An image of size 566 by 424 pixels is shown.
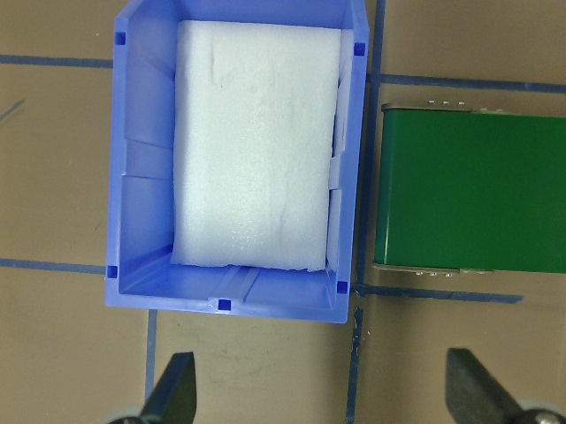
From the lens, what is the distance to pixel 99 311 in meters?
0.482

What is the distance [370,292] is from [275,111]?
22.8 centimetres

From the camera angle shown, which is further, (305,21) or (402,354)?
(402,354)

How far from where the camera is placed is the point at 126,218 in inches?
13.53

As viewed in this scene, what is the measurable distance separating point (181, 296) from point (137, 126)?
0.493ft

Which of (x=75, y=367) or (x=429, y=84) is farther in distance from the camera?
(x=75, y=367)

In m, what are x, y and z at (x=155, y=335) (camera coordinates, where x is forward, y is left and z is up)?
(0.481, 0.152, -0.143)

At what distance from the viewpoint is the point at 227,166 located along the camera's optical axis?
432 millimetres

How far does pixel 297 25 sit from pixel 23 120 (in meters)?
0.330

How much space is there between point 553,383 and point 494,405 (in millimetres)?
462

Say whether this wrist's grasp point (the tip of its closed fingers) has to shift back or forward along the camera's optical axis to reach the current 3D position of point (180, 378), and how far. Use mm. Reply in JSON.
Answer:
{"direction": "back", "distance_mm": 33}

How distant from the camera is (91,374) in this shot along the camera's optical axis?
48.8 cm

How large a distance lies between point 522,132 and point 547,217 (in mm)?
83

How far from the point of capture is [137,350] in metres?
0.483

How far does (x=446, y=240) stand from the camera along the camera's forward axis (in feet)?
1.268

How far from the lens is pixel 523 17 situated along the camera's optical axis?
44.2 cm

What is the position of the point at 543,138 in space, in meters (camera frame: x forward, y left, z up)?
(0.380, -0.240, 0.070)

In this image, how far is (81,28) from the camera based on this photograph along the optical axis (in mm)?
462

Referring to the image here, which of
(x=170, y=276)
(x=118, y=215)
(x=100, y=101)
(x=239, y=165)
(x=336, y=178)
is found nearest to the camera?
(x=118, y=215)

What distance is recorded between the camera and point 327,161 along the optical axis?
0.428 meters

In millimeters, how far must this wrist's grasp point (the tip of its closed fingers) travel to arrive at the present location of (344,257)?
173

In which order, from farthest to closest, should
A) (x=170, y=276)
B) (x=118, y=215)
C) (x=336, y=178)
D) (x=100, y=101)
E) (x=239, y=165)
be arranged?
(x=100, y=101)
(x=239, y=165)
(x=170, y=276)
(x=336, y=178)
(x=118, y=215)

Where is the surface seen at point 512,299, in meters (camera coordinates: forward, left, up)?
(0.462, -0.256, -0.097)

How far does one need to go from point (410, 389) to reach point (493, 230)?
0.697ft

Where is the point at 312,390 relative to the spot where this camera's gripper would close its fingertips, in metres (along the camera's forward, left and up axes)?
(0.317, -0.019, -0.149)

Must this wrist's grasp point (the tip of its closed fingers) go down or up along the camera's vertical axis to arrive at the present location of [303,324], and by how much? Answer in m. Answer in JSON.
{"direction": "down", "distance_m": 0.071}

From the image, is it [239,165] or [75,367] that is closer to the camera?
[239,165]
